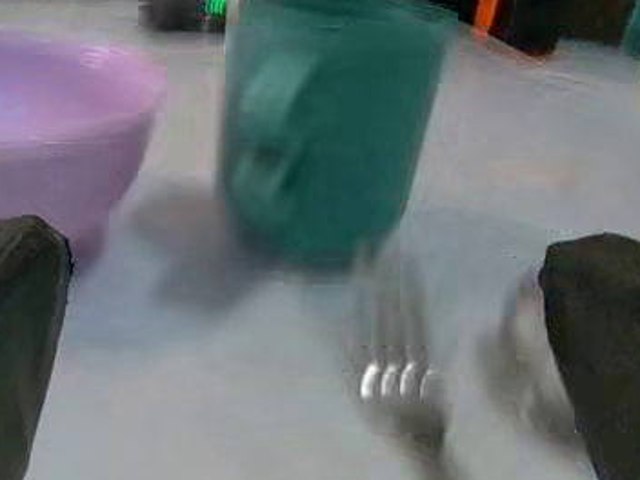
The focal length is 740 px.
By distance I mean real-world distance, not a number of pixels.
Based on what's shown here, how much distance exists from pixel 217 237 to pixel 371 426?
0.11 m

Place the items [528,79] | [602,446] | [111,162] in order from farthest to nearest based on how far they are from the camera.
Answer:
[528,79] → [111,162] → [602,446]

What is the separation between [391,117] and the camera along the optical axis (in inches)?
9.59

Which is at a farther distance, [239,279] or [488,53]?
[488,53]

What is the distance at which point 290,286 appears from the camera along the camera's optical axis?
265 mm

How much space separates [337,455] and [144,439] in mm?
51

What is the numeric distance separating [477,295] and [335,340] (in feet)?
0.22

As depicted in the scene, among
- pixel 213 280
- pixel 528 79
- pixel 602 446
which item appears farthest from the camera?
pixel 528 79

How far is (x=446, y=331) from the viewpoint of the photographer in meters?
0.26

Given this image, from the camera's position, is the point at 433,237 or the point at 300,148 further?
the point at 433,237

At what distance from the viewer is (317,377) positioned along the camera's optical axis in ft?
0.73

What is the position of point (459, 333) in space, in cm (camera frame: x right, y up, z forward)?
(4.6, -3.1, 25.7)

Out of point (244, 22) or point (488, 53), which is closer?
point (244, 22)

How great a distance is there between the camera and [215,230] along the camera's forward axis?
0.29 m

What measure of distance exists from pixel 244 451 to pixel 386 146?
11.1 cm

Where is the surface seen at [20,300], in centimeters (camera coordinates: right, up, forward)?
(-3.3, -0.7, 7.7)

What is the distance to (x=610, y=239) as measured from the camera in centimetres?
10.0

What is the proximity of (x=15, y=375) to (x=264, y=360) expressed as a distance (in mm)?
154

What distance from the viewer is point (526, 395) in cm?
23.4

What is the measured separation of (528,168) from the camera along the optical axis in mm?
418

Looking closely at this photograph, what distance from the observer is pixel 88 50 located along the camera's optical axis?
0.968 ft

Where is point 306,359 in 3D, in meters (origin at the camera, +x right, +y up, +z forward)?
(-0.005, -0.037, 0.231)

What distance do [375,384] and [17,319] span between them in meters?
0.16
